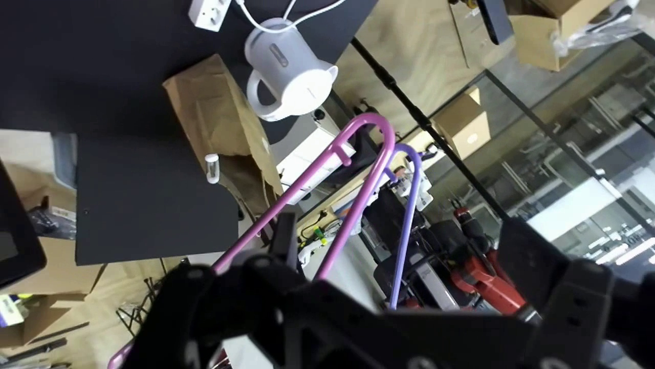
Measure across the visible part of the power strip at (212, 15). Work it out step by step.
Actual size ≈ 6.7 cm
Edges: (189, 15), (225, 15)
Size in pixels = 225 − 189 = 36 px
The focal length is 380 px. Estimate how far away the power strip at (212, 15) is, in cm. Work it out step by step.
Depth = focal length × actual size ÷ size in pixels = 380 × 6.7 ÷ 36 = 70.7 cm
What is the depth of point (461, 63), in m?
3.047
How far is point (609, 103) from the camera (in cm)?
432.6
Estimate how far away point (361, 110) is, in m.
2.663
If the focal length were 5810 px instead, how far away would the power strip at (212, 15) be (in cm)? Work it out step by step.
Depth = focal length × actual size ÷ size in pixels = 5810 × 6.7 ÷ 36 = 1081.3 cm
